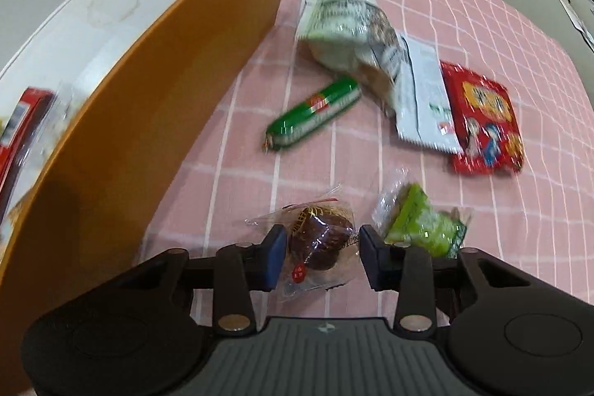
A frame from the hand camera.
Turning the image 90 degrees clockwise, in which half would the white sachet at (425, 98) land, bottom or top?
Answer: Bottom.
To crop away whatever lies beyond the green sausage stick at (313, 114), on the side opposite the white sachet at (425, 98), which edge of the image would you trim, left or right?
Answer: Left.
